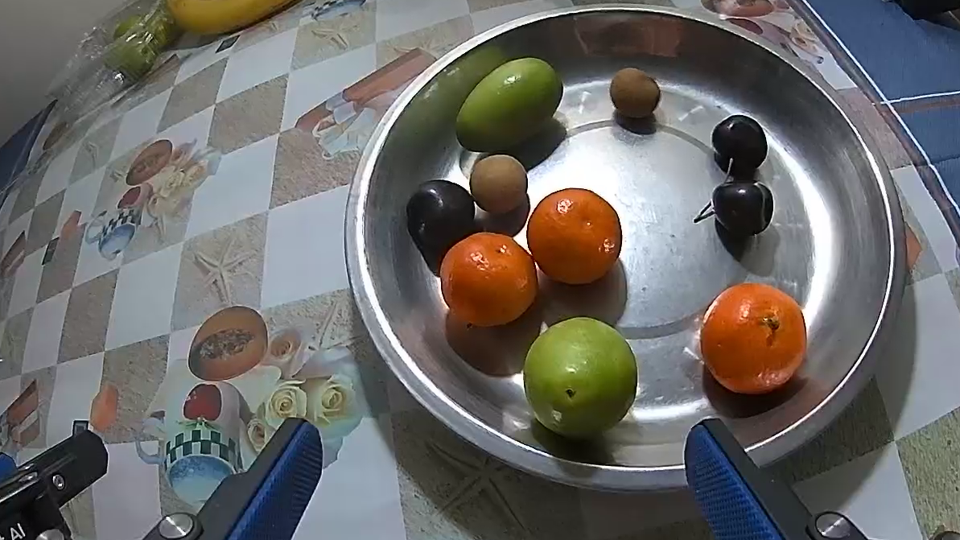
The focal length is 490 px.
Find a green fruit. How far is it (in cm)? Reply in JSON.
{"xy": [580, 369], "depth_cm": 13.8}
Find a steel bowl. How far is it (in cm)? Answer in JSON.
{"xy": [830, 246], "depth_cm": 18.1}
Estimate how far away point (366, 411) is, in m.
0.194
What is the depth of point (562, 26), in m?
0.234
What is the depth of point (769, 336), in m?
0.146
